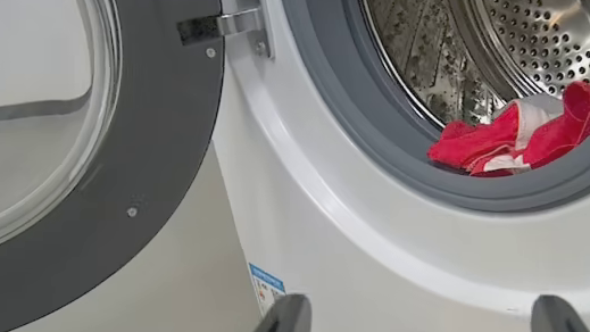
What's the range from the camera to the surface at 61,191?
482mm
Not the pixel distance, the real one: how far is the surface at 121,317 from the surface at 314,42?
604mm
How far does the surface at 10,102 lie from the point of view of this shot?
461mm
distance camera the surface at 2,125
462mm
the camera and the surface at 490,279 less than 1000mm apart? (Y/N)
Y
